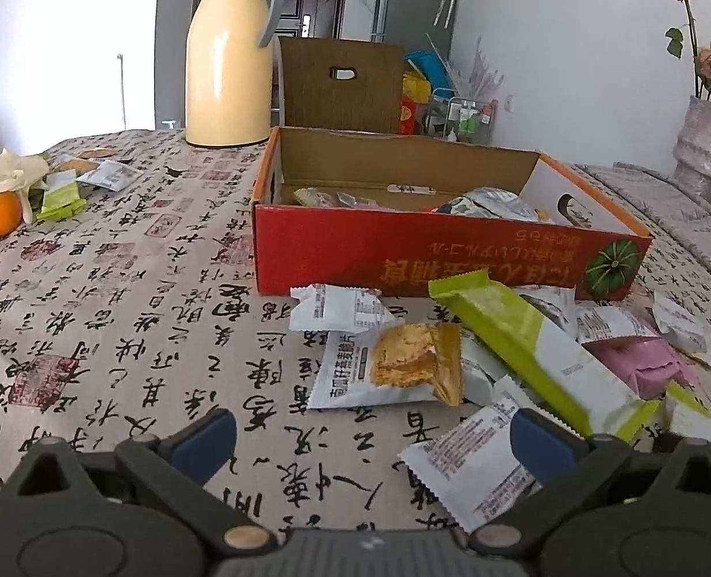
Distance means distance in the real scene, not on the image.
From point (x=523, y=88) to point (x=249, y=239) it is 181 cm.
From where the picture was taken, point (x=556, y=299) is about 27 cm away.
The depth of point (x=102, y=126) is 242 cm.
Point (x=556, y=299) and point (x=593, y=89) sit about 132 cm from each other.
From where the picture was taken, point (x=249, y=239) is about 37 cm away.
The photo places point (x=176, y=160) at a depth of 53 cm.
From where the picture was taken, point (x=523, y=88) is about 171 cm away.
